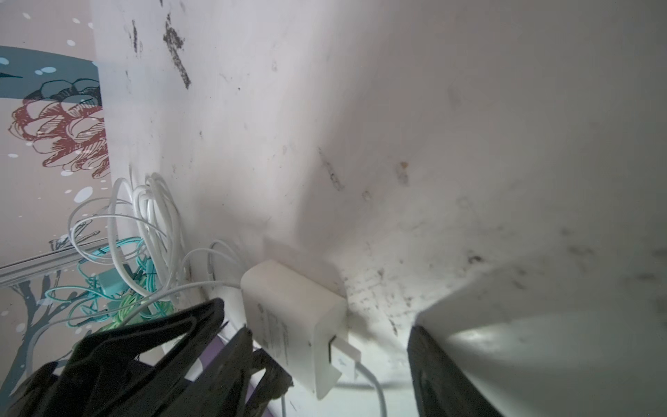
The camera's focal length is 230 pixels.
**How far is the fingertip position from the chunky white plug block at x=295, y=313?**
2.2 centimetres

